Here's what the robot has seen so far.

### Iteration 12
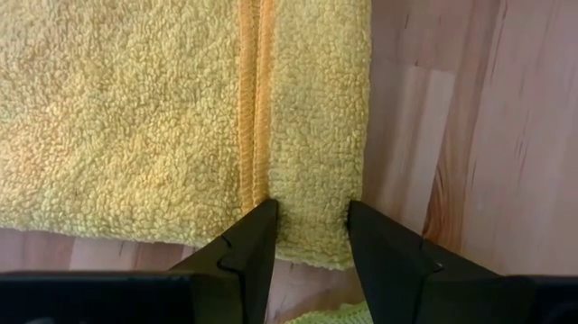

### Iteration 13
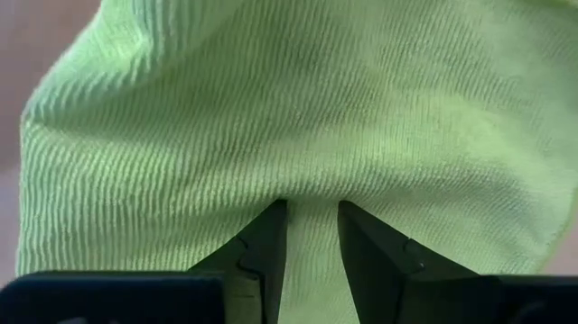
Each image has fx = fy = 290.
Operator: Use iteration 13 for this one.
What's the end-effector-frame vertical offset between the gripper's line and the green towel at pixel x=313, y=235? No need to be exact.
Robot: Target offset 1 cm down.
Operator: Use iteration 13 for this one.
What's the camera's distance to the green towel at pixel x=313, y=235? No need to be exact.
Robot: Maybe 12 cm.
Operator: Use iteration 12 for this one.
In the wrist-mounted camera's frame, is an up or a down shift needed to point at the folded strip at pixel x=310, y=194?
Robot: Up in the wrist-cam view.
